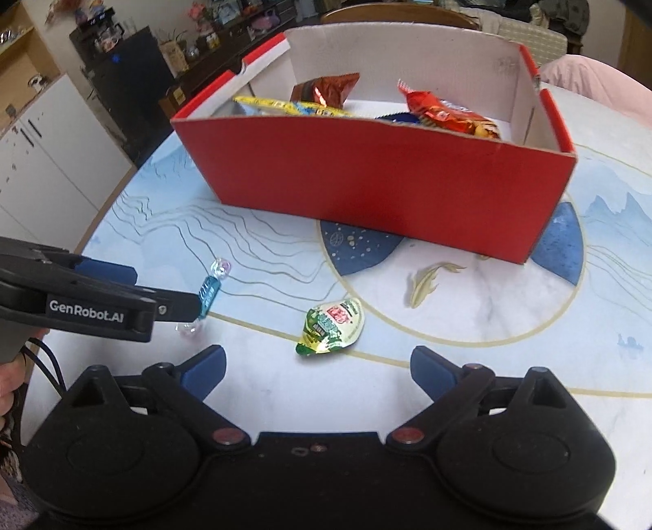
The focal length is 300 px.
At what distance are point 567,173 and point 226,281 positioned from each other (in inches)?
9.94

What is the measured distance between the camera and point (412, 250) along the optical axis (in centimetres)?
22.3

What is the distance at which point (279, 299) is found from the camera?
226mm

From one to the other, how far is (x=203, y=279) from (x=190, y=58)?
2814mm

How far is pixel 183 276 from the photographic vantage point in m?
0.258

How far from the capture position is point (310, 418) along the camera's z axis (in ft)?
0.586

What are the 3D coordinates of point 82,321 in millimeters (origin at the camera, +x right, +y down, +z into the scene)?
(-99, 18, 97)

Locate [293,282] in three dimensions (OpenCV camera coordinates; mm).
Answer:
(-21, 3, 231)

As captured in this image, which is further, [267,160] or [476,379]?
[267,160]

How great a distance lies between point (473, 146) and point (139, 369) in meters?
0.288

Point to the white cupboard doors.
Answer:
(44, 162)

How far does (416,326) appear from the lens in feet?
0.638

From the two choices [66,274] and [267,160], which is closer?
[66,274]

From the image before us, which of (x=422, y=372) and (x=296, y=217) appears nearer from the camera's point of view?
(x=422, y=372)

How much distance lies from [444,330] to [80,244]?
2.100m

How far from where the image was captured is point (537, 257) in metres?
0.196

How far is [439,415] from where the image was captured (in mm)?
64

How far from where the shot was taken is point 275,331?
214 millimetres
